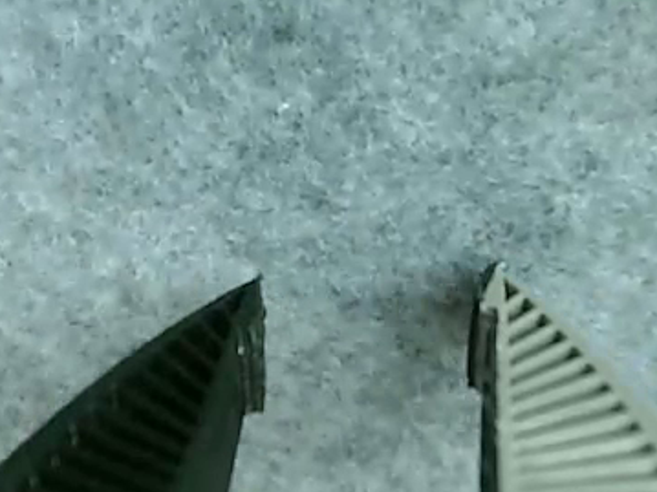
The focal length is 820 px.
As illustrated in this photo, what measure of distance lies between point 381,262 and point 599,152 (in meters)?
0.035

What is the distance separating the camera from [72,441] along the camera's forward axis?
0.093 metres

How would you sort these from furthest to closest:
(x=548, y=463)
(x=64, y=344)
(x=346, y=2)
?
(x=64, y=344) > (x=346, y=2) > (x=548, y=463)

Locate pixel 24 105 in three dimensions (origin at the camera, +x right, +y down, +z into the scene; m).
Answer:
(-0.045, -0.021, 0.120)

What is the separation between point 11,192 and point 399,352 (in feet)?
0.210

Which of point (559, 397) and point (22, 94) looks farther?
point (22, 94)

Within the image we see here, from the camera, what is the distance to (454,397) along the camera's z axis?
131 mm

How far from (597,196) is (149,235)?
66mm

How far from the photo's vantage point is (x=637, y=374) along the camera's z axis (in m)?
0.128

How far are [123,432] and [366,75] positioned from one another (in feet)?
0.187

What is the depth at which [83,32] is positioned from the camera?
0.116 meters

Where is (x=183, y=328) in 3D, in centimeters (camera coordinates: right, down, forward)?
(-2.0, 1.1, 11.2)

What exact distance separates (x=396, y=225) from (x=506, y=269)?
1.7 centimetres

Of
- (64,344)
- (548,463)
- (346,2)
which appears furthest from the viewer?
(64,344)

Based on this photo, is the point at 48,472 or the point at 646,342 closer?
the point at 48,472

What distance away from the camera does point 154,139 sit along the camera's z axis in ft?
0.396

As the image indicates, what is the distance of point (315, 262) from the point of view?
12.5 centimetres

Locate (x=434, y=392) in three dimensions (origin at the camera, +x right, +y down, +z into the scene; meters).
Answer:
(0.016, 0.023, 0.131)

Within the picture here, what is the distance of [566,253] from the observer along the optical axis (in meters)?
0.122

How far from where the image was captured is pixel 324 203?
122 millimetres

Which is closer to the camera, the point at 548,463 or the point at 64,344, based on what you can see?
the point at 548,463

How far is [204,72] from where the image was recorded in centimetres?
11.7
